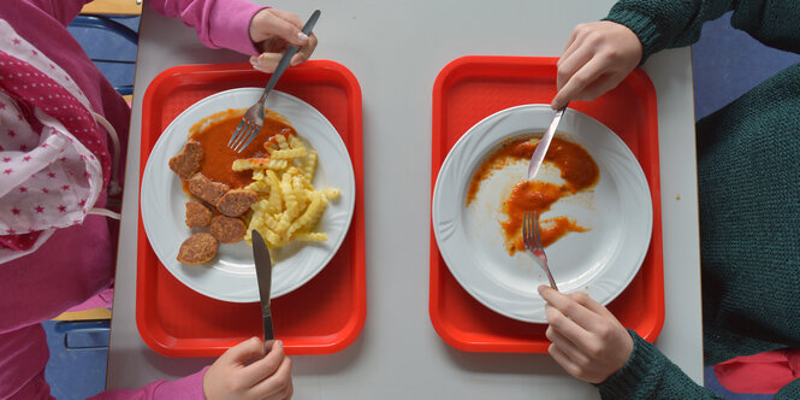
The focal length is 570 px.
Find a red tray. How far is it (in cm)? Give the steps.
Location: (297, 309)
Opposite edges: (247, 337), (266, 75)
Span in pixels = √((266 - 247)² + (337 - 75)²) = 263 px
Real span ≈ 32.7 cm
Depth = focal length × real span / span in pixels = 570 × 32.7 / 263 = 70.9 cm
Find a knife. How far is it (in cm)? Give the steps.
Location: (264, 281)
Opposite edges: (256, 230), (270, 339)
Span in pixels = √((270 - 256)² + (339 - 230)²) = 110 px
Real span ≈ 11.9 cm
Depth = focal length × real span / span in pixels = 570 × 11.9 / 110 = 61.7 cm
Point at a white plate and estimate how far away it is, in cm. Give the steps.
Location: (572, 252)
Opposite edges: (432, 216), (651, 218)
Span in pixels = √((651 - 432)² + (218 - 216)²) = 219 px
Real span ≈ 26.1 cm
Depth = focal length × real span / span in pixels = 570 × 26.1 / 219 = 67.9 cm
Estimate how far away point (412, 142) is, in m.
0.713
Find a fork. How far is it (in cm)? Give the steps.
Location: (258, 107)
Opposite edges: (233, 150), (316, 10)
Span in pixels = √((316 - 233)² + (150 - 10)²) = 163 px
Real span ≈ 19.3 cm
Depth = focal length × real span / span in pixels = 570 × 19.3 / 163 = 67.5 cm
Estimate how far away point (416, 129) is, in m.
0.715
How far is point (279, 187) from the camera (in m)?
0.657
